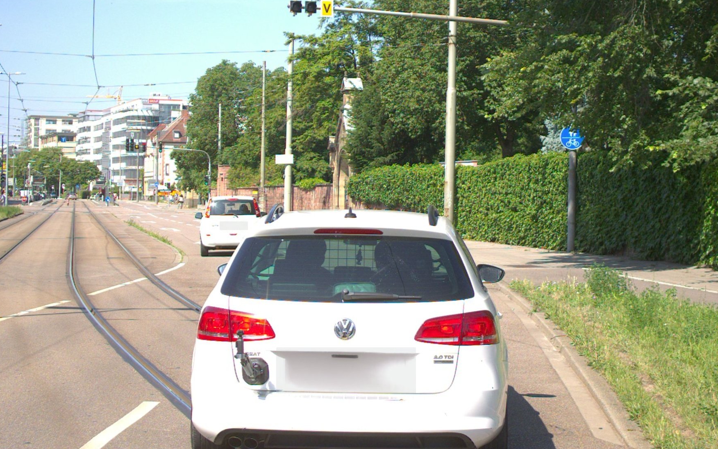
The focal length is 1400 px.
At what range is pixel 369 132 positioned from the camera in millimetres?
62066

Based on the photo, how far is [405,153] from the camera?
196 ft

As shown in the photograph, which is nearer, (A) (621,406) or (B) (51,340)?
(A) (621,406)

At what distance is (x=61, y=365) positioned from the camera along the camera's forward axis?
12.9 metres

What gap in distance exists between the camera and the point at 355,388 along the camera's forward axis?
6.73 m

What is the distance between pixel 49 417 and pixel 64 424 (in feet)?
0.66

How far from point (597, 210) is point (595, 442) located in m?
24.8

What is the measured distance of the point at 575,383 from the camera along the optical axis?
40.0 ft

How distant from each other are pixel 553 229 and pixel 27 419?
2873cm

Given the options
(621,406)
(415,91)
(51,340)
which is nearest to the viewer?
(621,406)

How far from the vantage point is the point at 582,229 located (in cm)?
3539

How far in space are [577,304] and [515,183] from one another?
19.5 m

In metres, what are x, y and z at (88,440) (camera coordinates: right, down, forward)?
(-1.73, 1.38, 9.00)

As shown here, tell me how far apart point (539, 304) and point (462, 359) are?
13.6m

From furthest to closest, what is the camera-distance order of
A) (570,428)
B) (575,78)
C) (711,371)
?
(575,78)
(711,371)
(570,428)

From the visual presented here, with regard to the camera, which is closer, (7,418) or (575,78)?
(7,418)

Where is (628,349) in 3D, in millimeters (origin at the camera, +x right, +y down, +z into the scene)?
(2742, 1269, 14332)

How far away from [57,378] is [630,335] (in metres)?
6.19

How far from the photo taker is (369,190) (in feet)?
204

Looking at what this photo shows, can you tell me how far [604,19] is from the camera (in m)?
26.2

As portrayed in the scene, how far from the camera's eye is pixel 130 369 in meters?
12.7

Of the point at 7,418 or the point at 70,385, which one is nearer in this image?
the point at 7,418

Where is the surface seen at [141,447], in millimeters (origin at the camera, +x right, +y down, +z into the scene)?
(-1357, 1381, 8769)
